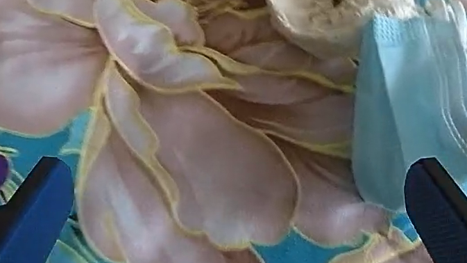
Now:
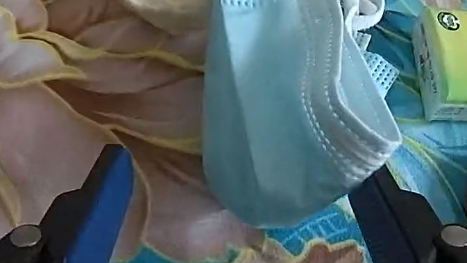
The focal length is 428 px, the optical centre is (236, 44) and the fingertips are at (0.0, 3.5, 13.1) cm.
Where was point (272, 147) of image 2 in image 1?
[420, 148]
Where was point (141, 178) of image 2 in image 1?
[292, 175]
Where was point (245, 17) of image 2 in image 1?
[392, 49]
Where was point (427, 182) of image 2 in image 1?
out of view
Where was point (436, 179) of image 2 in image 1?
out of view
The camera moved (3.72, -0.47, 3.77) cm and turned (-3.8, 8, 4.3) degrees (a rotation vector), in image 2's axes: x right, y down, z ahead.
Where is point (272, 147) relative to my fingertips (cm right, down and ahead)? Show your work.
In image 1: (420, 148)
Lens distortion: too large to triangulate
Depth by eye ~ 11.3 cm
Right of the camera = (x - centre x) * depth / focal length = (272 - 236) * 11.3 / 428 = 1.0 cm
Down from the camera = (y - centre y) * depth / focal length = (147 - 44) * 11.3 / 428 = 2.7 cm
From the fingertips = (right, down, depth) - fingertips = (1.0, 2.7, 11.3) - (0.0, 3.5, 13.1) = (1.0, -0.8, -1.8) cm
Would closing now pinch that exact spot? maybe
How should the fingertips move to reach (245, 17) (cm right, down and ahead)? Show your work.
In image 1: (392, 49)
Lens distortion: too large to triangulate
Depth by eye ~ 13.8 cm
Right of the camera = (x - centre x) * depth / focal length = (245 - 236) * 13.8 / 428 = 0.3 cm
Down from the camera = (y - centre y) * depth / focal length = (17 - 44) * 13.8 / 428 = -0.9 cm
From the fingertips = (right, down, depth) - fingertips = (0.3, -0.9, 13.8) - (0.0, 3.5, 13.1) = (0.3, -4.4, 0.7) cm
Would closing now pinch that exact spot? no
